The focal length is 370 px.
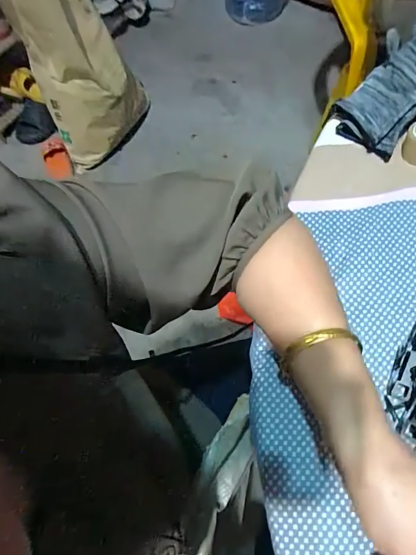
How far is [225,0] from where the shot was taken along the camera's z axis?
2.19 metres

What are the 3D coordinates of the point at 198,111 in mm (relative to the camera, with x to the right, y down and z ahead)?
(-20, -769, 1912)

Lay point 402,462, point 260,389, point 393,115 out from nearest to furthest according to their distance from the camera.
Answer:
point 402,462 < point 260,389 < point 393,115

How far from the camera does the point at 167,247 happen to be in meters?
0.25

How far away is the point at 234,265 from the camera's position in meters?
0.28

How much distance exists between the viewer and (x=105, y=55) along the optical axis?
1480 millimetres

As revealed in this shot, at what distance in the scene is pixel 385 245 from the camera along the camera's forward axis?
0.32 meters

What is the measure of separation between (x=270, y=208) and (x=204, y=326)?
934 mm

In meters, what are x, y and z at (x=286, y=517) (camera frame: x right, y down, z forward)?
(0.056, 0.169, 0.235)

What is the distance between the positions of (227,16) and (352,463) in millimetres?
2396

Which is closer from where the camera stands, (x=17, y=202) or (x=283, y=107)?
(x=17, y=202)

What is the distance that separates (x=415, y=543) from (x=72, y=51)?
59.50 inches

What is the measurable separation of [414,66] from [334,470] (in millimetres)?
396

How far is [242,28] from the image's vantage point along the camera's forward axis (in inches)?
79.79

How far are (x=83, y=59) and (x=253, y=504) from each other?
4.550 ft

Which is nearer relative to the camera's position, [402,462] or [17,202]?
[402,462]

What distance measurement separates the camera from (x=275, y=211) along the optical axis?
28.4 cm

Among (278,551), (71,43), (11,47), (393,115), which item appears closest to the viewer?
(278,551)

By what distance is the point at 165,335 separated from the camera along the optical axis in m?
1.16

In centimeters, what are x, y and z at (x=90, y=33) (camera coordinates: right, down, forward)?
(-37.5, -80.2, 144.2)

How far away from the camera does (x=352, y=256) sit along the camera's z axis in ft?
1.06

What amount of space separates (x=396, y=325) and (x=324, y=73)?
1887 mm
